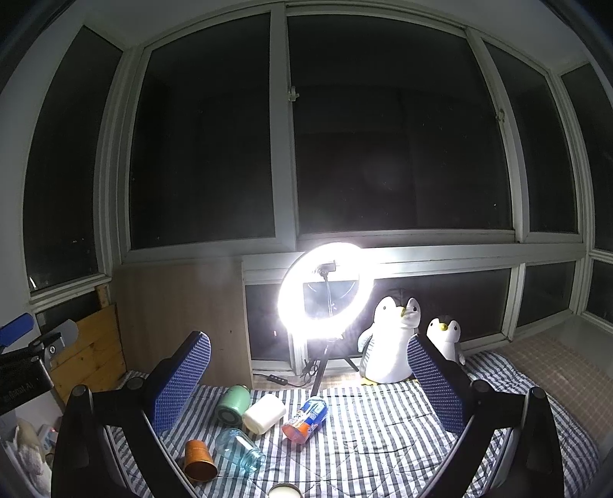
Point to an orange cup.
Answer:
[197,459]

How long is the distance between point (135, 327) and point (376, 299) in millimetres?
863

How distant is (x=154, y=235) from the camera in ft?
2.332

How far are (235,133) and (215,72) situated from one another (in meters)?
0.313

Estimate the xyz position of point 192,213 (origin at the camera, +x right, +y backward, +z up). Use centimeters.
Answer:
(-37.4, -69.2, 16.9)

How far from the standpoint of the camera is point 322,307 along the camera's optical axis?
63.6 centimetres

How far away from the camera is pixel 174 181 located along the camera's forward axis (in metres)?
0.678

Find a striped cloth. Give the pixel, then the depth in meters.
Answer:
(383, 440), 0.418 meters

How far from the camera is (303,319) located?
1.877 feet

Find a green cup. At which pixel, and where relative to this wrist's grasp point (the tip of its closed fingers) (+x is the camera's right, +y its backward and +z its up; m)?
[231, 406], offset (-0.191, -0.366, -0.317)

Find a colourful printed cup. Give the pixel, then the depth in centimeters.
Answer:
(305, 419), 46.1 centimeters

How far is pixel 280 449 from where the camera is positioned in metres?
0.421

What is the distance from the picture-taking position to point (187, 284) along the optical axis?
670mm

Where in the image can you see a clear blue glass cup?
(240, 450)

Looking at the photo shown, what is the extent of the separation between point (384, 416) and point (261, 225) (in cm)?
64.0

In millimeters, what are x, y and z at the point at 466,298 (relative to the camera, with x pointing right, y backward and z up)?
(594, -736, -124)

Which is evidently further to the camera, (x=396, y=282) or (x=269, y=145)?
(x=396, y=282)

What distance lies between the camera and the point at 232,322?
0.660m

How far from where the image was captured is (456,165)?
0.655 m

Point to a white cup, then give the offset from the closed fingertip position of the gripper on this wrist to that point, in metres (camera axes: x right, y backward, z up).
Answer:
(264, 413), offset (-0.104, -0.353, -0.320)

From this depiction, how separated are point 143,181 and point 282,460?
97.4 centimetres

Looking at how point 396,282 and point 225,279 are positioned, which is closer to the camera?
point 225,279
